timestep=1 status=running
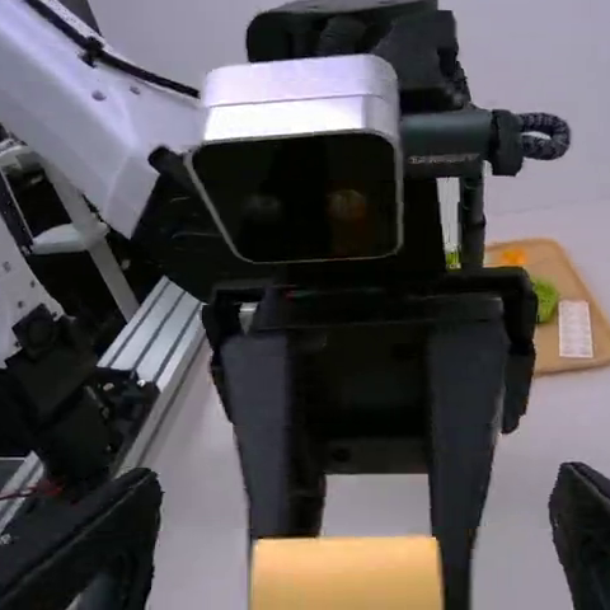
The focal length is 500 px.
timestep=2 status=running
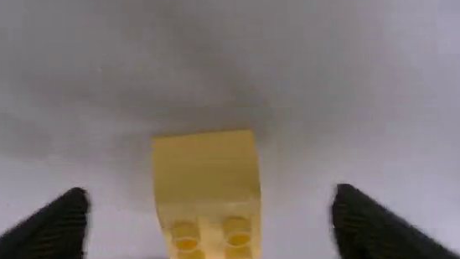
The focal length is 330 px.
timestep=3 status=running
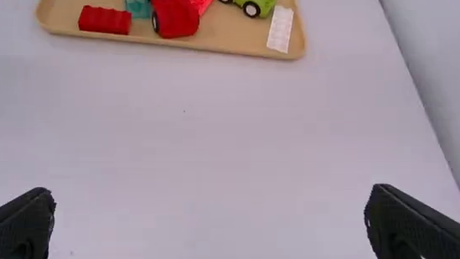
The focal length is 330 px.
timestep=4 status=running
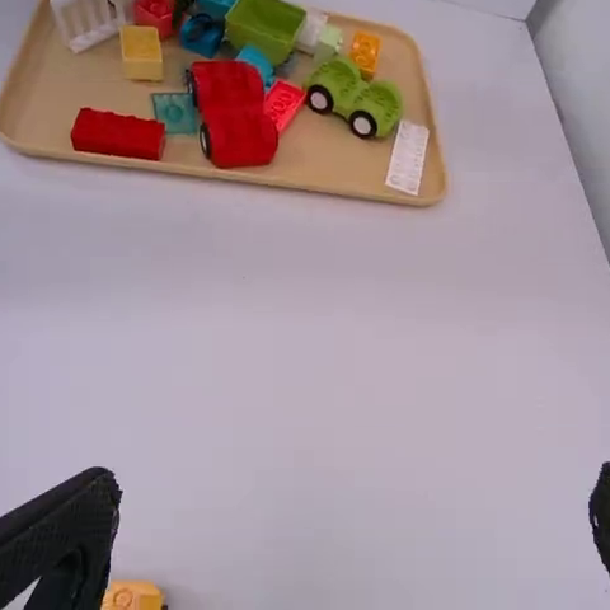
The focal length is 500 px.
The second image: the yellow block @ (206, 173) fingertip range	0.9 centimetres
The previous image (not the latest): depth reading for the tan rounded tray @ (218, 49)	45.6 centimetres
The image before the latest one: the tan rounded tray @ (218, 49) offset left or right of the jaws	right: 0.8 centimetres
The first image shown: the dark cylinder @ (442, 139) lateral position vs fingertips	right: 1.9 centimetres
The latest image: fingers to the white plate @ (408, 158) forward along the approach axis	42.3 centimetres
